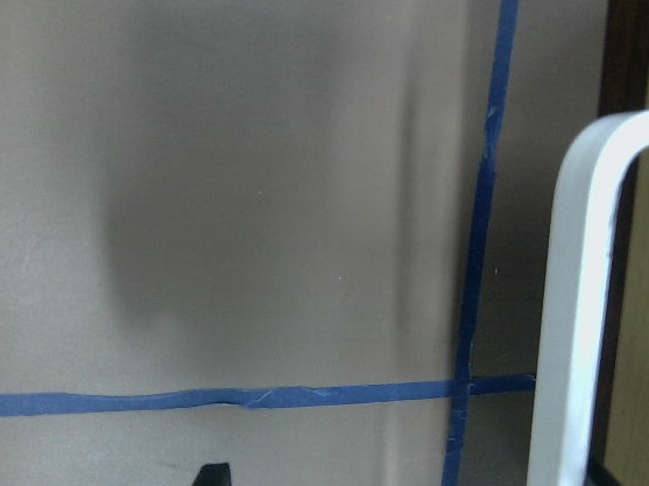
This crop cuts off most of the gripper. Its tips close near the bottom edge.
The gripper-frame move from the fingertips to the metal handle at pixel (569, 347) is 1.9 in to the right, 1.5 in up and 0.2 in back.
